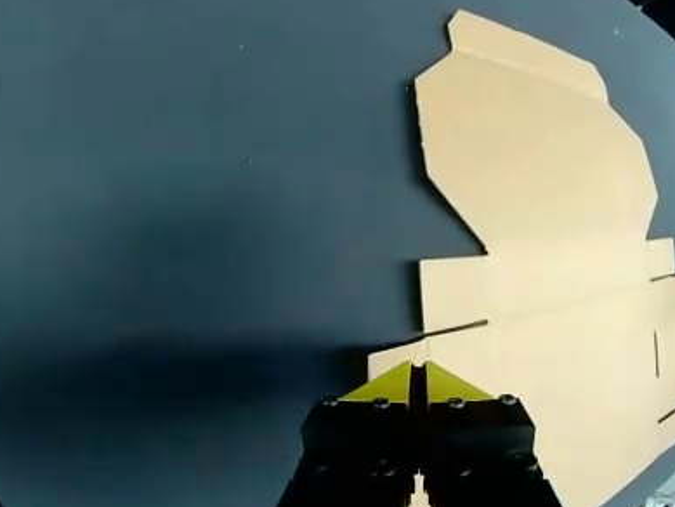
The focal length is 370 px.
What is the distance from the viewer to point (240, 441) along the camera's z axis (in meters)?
0.147

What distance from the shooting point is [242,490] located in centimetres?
14.3

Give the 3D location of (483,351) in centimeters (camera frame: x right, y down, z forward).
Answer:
(7.6, 5.4, 18.1)

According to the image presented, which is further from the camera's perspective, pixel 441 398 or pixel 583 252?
pixel 583 252

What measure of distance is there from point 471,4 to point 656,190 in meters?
0.260

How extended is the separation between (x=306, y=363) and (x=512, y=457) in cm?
11.0

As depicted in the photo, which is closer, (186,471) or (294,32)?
(186,471)

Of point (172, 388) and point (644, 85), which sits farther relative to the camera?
point (644, 85)

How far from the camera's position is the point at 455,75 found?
20.5cm

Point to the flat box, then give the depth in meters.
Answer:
(557, 221), 0.209 meters

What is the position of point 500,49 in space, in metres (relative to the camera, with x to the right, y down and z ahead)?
(0.115, -0.153, 0.223)

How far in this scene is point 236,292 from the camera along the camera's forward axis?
15.8 centimetres

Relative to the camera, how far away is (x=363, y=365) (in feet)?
0.547

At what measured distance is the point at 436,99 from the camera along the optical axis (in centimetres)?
19.8

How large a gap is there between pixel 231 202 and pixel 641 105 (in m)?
0.423

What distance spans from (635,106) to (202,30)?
1.361 ft

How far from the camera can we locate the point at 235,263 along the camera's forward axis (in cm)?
16.0

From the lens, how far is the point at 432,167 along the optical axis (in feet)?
0.619
